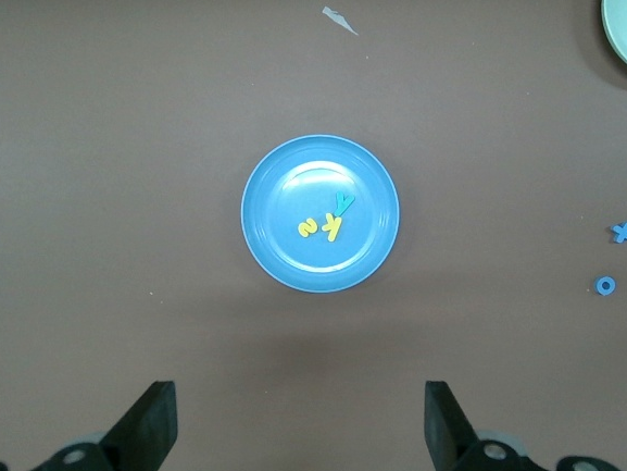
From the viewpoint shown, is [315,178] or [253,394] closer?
[315,178]

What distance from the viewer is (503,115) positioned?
533 millimetres

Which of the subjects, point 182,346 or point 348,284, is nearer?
point 348,284

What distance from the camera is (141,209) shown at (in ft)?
1.826

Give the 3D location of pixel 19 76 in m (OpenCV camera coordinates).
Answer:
(-0.376, -0.203, 0.545)

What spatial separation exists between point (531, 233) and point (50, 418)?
698 millimetres

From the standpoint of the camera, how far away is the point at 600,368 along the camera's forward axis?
22.09 inches

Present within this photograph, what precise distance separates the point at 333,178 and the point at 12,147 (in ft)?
1.368

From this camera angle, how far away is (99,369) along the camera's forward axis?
0.578 metres

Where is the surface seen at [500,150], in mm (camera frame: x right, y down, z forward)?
(244, -111, 538)

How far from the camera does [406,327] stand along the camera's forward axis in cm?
56.2

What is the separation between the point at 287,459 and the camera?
584mm

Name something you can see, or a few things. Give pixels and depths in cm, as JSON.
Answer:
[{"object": "blue plate", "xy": [303, 265], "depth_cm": 54.8}]

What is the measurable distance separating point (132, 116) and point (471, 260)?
480mm

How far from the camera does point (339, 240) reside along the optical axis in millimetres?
547

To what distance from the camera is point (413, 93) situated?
0.534 m

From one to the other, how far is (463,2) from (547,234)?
1.046ft
